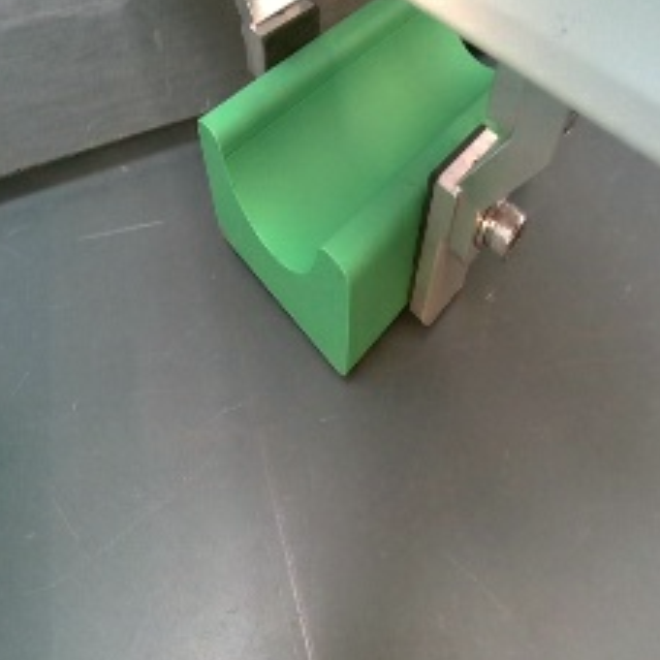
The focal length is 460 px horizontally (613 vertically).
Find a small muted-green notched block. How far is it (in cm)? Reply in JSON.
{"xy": [321, 170], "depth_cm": 13.8}
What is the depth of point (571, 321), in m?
0.14
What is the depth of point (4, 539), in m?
0.11
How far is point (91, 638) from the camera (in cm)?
10.2
